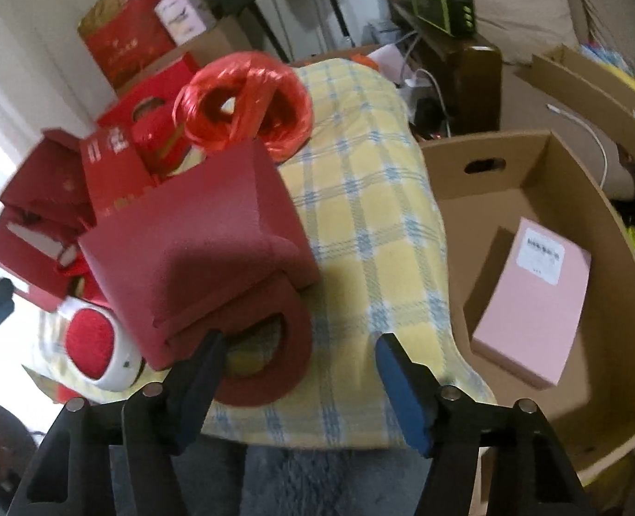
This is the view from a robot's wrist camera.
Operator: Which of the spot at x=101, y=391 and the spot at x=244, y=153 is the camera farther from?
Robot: The spot at x=101, y=391
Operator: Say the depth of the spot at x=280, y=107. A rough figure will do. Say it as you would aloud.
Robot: Nineteen centimetres
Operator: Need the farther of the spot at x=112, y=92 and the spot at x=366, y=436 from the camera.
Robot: The spot at x=112, y=92
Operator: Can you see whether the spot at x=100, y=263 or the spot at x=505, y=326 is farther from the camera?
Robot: The spot at x=505, y=326
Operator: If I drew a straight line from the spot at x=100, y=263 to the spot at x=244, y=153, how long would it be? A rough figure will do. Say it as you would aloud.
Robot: Nine centimetres
